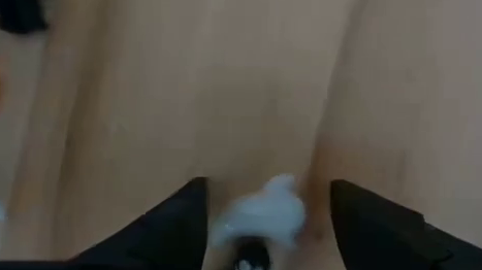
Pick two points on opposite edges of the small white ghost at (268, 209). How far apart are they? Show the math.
Real size ~ 2.6 cm
Opposite edges: (228, 209), (305, 210)
Size in the image = sqrt((305 - 228)**2 + (210 - 209)**2) = 77 px
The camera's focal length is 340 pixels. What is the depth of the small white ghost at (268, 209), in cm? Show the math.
Depth = focal length * real size / size in the image = 340 * 2.6 / 77 = 11.5 cm
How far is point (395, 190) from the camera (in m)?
0.12
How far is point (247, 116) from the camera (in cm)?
11.1
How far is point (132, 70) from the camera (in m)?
0.11
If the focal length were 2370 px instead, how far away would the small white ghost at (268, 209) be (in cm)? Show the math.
Depth = focal length * real size / size in the image = 2370 * 2.6 / 77 = 80.0 cm
